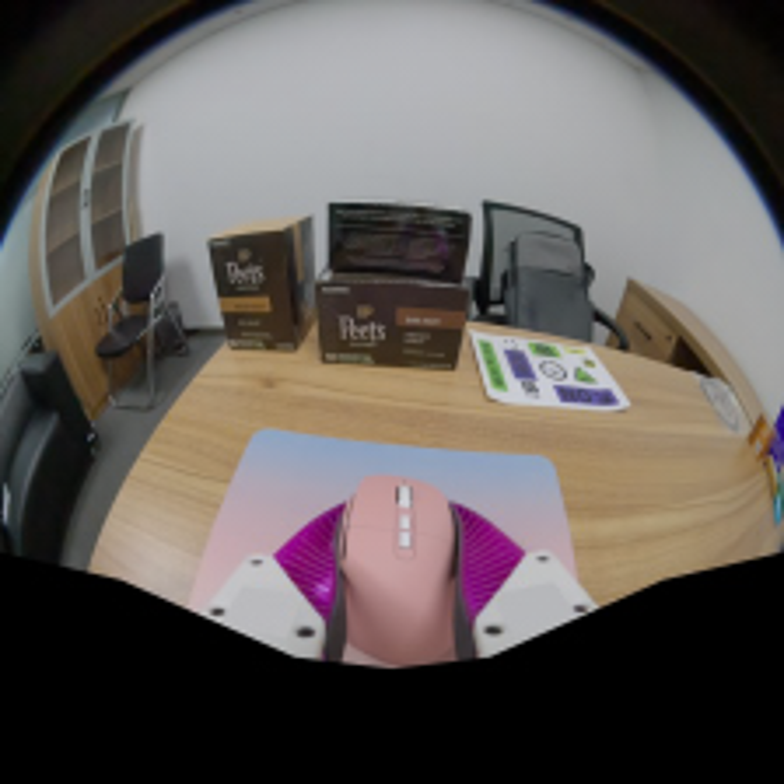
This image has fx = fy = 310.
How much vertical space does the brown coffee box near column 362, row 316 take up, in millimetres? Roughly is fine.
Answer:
99 millimetres
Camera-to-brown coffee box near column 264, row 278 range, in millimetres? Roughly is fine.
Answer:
291 millimetres
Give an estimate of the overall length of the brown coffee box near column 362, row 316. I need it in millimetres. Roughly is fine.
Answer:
144 millimetres
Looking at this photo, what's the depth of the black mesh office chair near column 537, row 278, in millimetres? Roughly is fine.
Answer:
862 millimetres
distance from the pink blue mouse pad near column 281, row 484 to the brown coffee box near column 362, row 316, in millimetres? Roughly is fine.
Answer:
174 millimetres
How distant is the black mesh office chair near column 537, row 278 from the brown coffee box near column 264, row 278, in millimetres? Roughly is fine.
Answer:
866 millimetres
